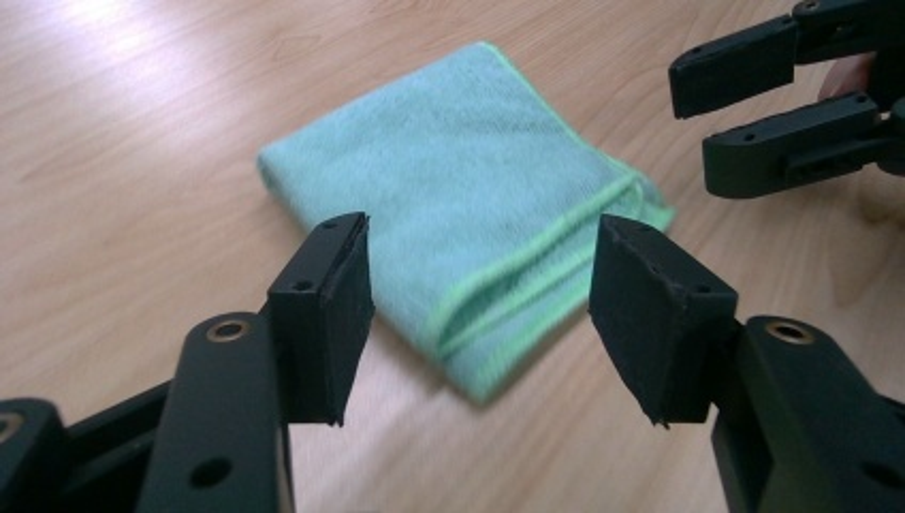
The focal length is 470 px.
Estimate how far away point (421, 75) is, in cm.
21.0
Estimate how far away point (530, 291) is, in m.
0.171
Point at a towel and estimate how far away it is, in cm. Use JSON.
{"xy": [447, 154], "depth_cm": 19.5}
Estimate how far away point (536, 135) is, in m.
0.205
